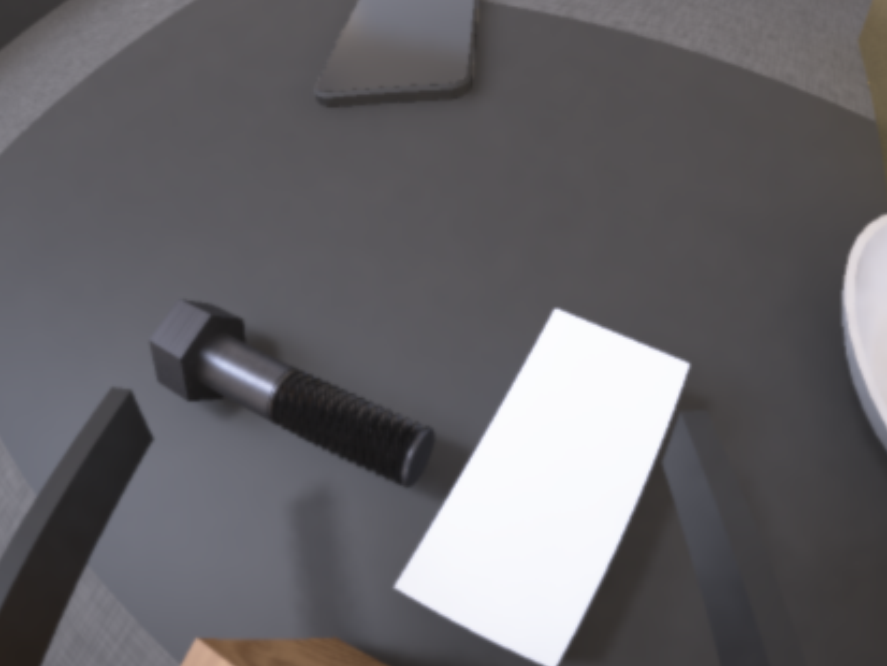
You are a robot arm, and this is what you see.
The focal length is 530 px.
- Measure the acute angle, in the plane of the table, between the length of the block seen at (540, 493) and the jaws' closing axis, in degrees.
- 62°
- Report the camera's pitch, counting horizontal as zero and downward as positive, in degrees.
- 59°
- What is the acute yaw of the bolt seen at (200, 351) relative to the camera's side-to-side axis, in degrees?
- 25°
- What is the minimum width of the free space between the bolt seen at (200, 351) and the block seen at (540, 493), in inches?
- 0.5 inches
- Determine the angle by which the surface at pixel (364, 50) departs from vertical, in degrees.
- 90°
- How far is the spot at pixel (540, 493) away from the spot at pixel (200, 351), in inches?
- 3.7 inches
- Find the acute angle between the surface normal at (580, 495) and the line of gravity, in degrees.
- 0°
